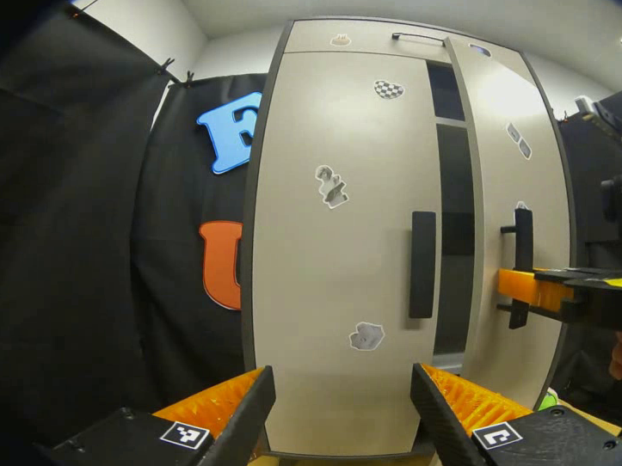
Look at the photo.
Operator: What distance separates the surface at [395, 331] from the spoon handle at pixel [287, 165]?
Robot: I don't see a spoon handle.
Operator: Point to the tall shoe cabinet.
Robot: [319, 419]
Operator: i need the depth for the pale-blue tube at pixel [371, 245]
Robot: I can't spot any pale-blue tube.
